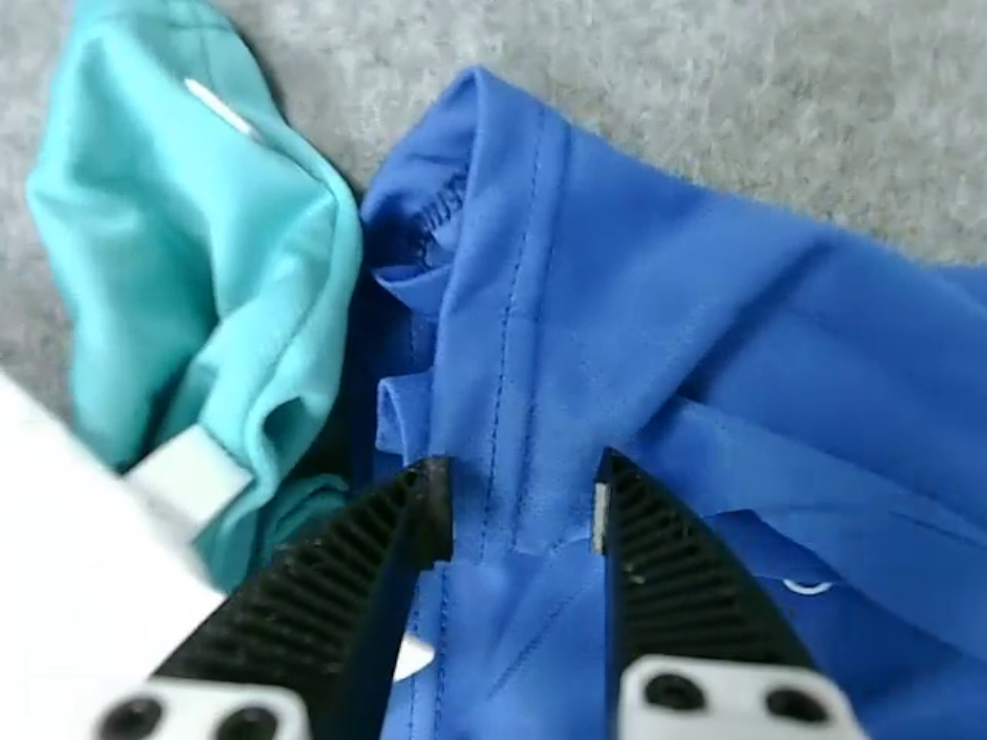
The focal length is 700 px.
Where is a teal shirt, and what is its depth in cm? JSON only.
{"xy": [187, 261], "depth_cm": 14.4}
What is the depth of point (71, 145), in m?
0.128
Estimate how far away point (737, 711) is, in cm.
7.1
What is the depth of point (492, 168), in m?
0.131
